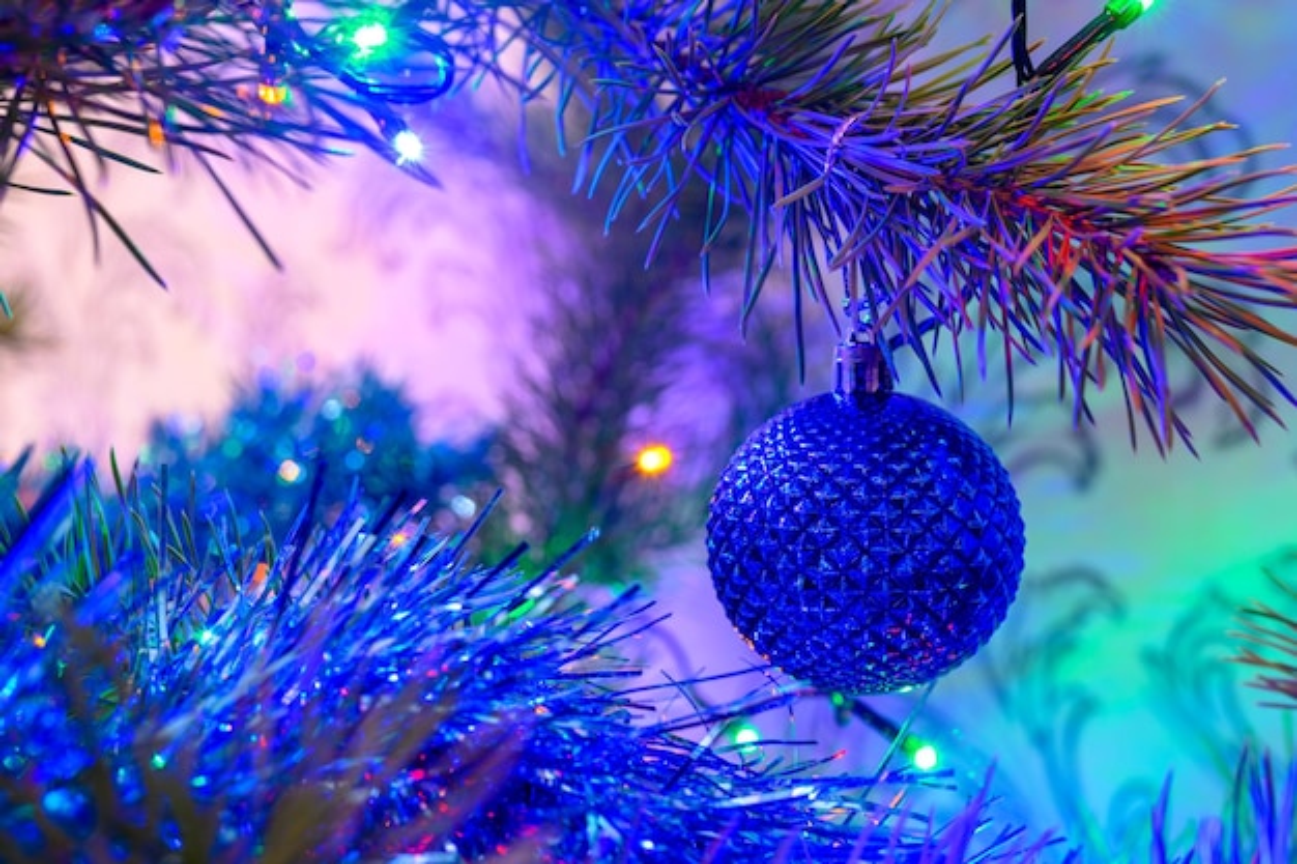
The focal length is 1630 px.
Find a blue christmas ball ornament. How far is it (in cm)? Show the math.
Pixel: (865, 535)
Opposite edges: (840, 353), (902, 688)
Span in pixels = √((902 - 840)² + (688 - 353)²) = 341 px
Real span ≈ 6.5 cm
Depth = focal length × real span / span in pixels = 1630 × 6.5 / 341 = 31.1 cm
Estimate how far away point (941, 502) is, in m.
0.31
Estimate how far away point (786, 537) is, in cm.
30.9
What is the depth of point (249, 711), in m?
0.26
